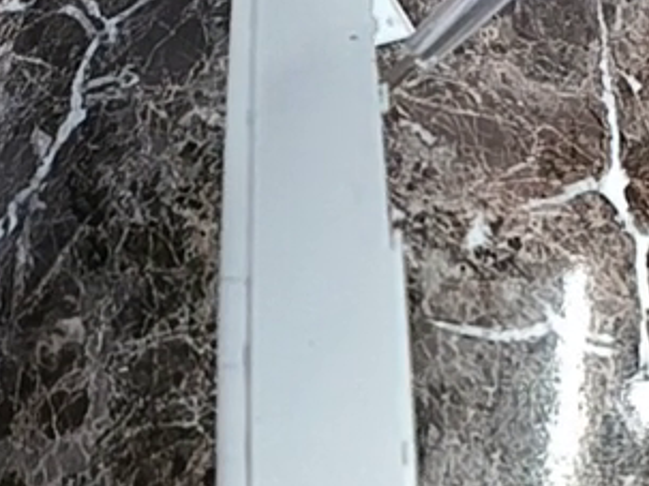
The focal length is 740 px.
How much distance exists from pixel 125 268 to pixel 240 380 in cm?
17.7

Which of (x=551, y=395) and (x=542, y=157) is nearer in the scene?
(x=551, y=395)

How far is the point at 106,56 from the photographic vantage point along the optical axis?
0.283 m

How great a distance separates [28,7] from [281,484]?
276mm

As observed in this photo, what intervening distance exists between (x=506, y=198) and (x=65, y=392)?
0.176 metres

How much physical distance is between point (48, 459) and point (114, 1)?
0.189 m

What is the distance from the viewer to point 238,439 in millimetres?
81

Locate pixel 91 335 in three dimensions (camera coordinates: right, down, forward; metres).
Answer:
(-0.079, 0.031, 0.239)

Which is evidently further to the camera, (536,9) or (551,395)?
(536,9)

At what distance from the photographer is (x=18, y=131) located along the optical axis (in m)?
0.266

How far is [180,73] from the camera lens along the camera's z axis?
0.283 m

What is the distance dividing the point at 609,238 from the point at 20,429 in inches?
8.96

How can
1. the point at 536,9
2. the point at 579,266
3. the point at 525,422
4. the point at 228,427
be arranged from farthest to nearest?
the point at 536,9 → the point at 579,266 → the point at 525,422 → the point at 228,427

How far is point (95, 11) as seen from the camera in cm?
29.1

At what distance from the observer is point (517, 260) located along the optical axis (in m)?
0.266

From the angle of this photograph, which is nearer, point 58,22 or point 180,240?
point 180,240

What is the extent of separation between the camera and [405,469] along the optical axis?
80 millimetres

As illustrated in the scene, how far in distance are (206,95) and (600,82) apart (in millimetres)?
170

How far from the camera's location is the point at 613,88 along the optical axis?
0.304m

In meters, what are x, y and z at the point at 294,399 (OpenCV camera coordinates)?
(-0.003, 0.018, 0.082)

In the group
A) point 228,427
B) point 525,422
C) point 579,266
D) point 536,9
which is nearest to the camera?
point 228,427

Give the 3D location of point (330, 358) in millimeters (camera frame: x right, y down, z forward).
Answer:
(1, 13, 84)

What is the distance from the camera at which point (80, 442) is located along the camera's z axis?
225mm
